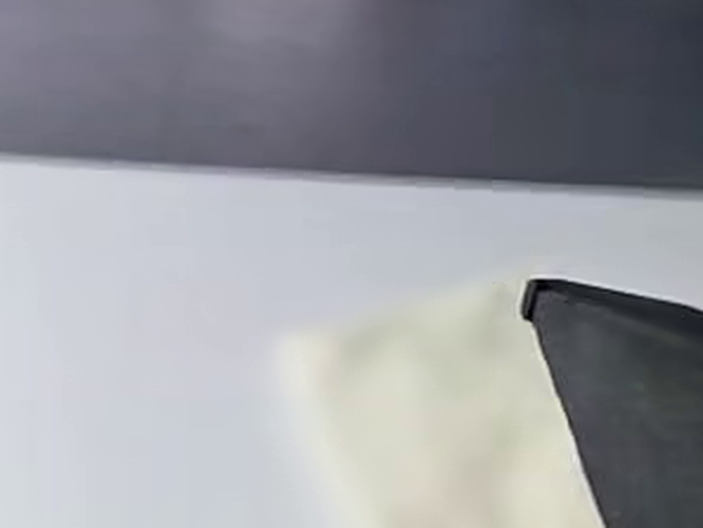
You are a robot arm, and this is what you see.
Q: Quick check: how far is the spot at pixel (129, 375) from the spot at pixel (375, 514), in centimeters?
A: 11.5 cm
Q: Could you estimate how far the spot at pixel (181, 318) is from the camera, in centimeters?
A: 33.9 cm
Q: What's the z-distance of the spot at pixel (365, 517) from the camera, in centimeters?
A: 27.2 cm
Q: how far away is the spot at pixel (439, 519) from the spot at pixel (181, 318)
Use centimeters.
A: 14.3 cm
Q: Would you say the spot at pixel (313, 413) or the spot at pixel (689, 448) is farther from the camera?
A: the spot at pixel (313, 413)
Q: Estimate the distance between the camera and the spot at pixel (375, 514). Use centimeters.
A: 27.5 cm
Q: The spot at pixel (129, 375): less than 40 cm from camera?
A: yes
